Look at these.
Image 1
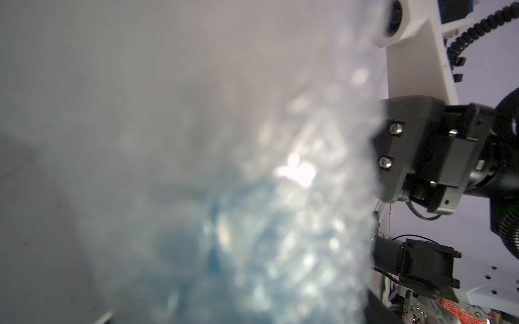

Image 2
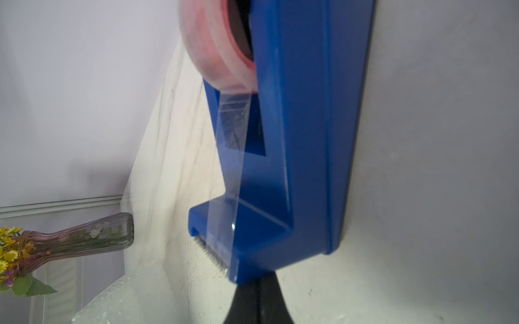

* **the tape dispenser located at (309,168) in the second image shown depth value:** 7 cm
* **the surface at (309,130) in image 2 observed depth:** 7 cm
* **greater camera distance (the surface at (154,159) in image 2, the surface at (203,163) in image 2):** the surface at (154,159) in image 2
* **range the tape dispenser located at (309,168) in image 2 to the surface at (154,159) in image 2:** 40 cm
